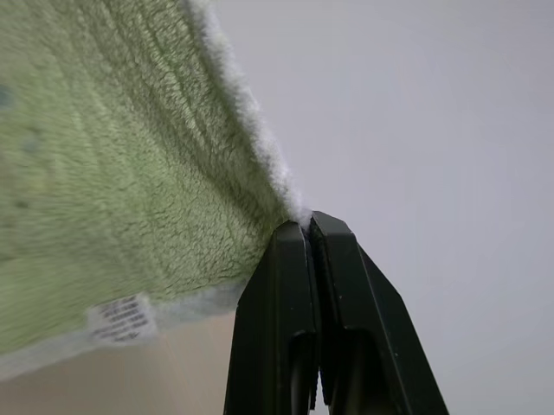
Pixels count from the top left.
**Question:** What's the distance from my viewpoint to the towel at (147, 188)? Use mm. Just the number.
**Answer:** 102

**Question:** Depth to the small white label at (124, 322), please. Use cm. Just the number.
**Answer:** 11

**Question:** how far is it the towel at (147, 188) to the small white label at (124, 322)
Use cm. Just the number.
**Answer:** 4

